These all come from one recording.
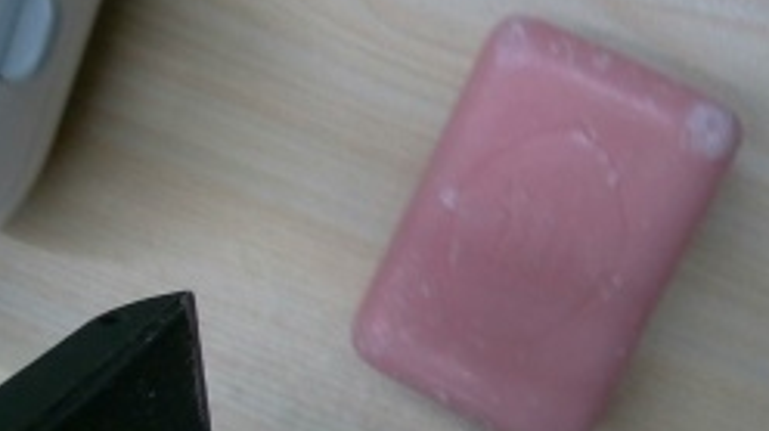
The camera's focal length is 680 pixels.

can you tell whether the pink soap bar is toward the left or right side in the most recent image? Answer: right
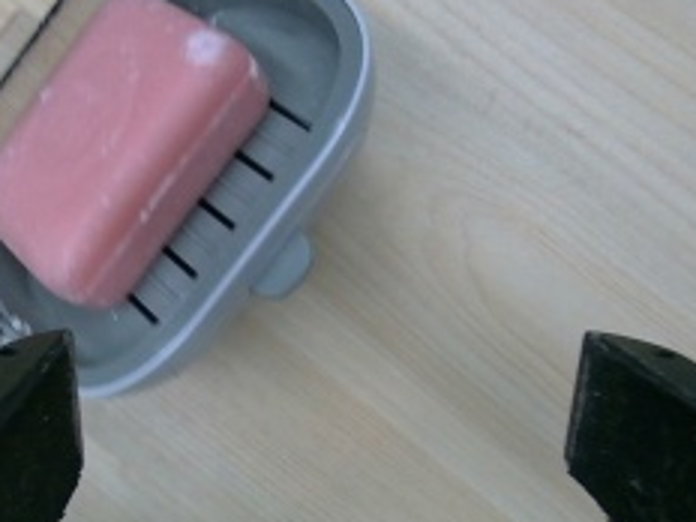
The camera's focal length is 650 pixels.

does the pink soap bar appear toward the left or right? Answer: left
